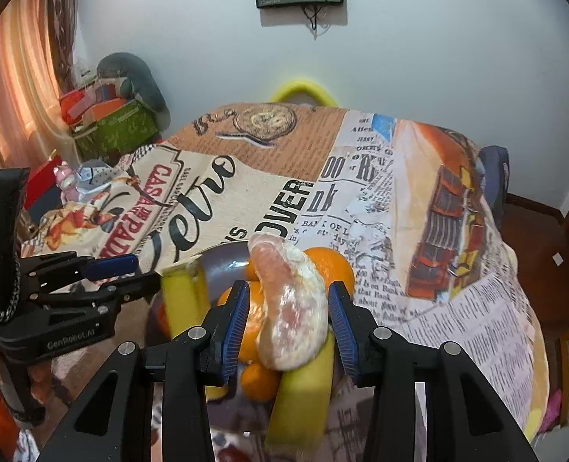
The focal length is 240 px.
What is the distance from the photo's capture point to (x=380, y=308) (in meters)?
0.210

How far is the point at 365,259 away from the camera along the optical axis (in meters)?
0.251

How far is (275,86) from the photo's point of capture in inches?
42.54

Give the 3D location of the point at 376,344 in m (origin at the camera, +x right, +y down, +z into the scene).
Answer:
(0.031, 0.038, 0.070)

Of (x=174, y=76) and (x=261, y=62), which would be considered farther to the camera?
(x=174, y=76)

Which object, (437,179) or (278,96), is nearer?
(437,179)

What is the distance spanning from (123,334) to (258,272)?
0.179 m

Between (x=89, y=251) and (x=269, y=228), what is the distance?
0.900 feet

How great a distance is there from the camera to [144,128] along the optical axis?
1.272m

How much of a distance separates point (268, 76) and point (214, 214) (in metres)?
1.053

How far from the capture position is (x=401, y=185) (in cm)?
31.1

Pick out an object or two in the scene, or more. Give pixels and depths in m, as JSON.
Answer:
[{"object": "green box", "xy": [115, 127], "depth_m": 1.047}, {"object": "pomelo segment", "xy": [294, 306], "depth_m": 0.158}, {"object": "oranges", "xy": [328, 267], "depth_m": 0.190}]

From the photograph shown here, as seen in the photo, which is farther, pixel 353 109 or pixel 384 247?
pixel 353 109

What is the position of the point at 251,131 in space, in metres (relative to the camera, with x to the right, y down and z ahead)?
(-0.064, -0.190, 0.431)

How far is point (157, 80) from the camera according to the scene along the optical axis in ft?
3.730

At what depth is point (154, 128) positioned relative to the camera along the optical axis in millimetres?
1362

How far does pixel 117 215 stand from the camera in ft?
1.035

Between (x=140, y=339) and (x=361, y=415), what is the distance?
222 mm
